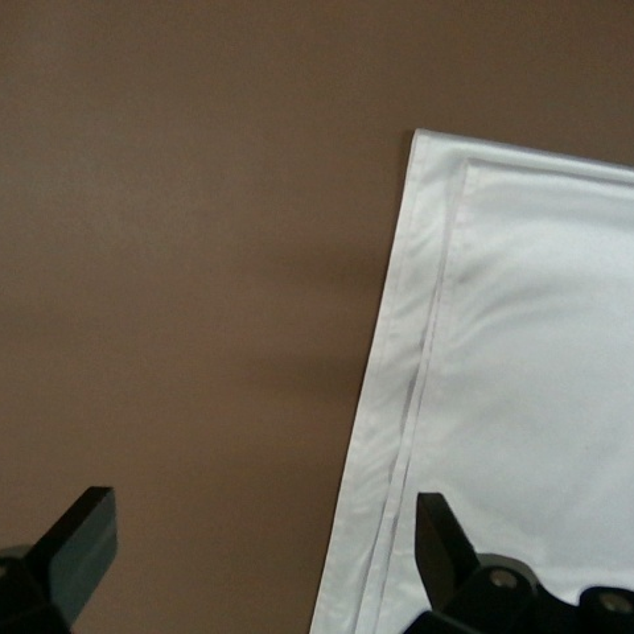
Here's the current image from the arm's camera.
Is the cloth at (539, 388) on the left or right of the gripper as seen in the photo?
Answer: right
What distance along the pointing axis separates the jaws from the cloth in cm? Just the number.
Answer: 28.7
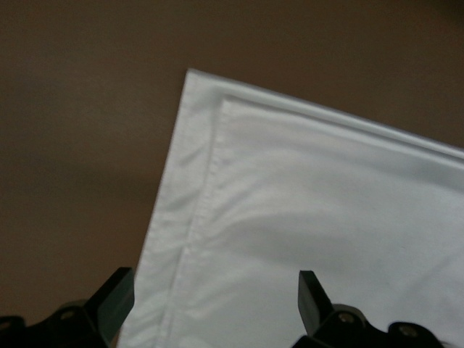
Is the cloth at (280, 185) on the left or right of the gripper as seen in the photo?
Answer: right
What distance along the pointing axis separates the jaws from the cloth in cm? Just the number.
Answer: 15.2
